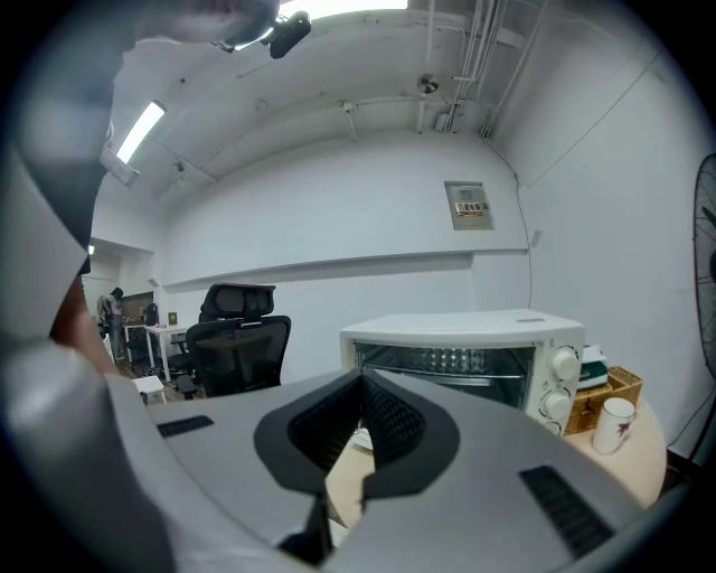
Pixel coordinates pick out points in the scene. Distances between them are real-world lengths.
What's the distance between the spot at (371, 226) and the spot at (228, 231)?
6.2 feet
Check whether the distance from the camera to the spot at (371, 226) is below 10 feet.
Yes
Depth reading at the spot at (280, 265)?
5.5 feet
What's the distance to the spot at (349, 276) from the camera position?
5.5 feet
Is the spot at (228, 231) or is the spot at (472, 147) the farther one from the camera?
The spot at (228, 231)
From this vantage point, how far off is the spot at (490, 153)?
4.6 feet
